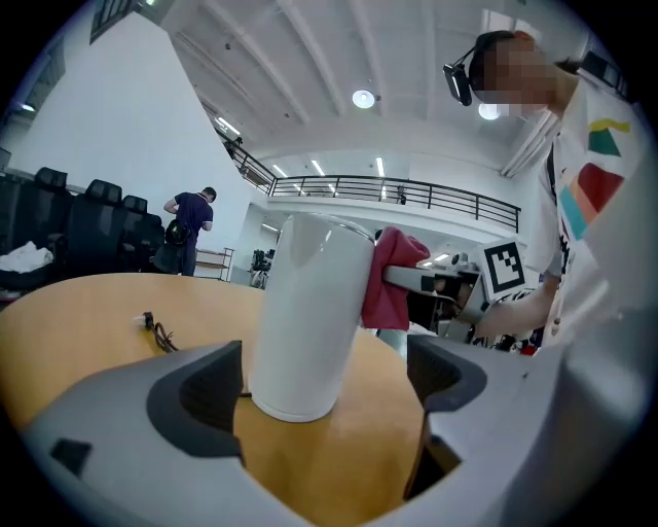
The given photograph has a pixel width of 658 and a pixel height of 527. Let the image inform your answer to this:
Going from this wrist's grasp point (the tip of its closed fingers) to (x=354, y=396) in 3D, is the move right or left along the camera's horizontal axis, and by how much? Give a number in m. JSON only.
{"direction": "right", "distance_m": 0.041}

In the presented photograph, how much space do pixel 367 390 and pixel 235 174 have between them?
345.6cm

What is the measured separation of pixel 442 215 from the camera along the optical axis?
2.989 meters

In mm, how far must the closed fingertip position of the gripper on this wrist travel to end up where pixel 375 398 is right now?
245

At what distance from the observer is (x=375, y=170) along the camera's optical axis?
600.6cm

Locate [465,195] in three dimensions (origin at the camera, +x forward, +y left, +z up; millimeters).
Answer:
(3027, -3568, 1793)

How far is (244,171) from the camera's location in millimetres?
4151

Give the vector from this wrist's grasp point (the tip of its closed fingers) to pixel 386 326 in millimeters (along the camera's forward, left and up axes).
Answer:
(85, -72, -31)

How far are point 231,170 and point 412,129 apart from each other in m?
5.218

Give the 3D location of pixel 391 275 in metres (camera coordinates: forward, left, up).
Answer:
(0.197, -0.085, -0.014)

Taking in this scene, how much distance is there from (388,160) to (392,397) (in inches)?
271.11

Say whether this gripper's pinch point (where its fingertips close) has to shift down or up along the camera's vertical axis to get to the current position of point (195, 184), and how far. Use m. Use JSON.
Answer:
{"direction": "up", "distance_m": 1.312}

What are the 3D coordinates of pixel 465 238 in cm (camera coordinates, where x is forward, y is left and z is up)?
(287.8, -320.3, 60.7)

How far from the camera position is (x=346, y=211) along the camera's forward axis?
4007mm

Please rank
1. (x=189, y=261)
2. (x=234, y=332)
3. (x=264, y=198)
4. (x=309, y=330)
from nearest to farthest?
(x=309, y=330), (x=234, y=332), (x=189, y=261), (x=264, y=198)

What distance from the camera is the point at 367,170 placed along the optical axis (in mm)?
6146

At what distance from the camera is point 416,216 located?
327.9 cm

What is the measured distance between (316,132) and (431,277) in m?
6.861

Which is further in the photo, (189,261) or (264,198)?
(264,198)

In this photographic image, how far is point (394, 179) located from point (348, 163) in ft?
10.587

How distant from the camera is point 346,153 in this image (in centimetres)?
542.4

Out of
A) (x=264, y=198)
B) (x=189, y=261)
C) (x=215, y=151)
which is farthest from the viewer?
(x=264, y=198)

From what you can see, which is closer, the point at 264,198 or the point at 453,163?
the point at 453,163

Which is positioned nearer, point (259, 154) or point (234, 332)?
point (234, 332)

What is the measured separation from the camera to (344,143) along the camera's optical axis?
15.100 ft

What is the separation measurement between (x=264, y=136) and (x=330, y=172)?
11.657 ft

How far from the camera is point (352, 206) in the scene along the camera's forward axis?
391.6cm
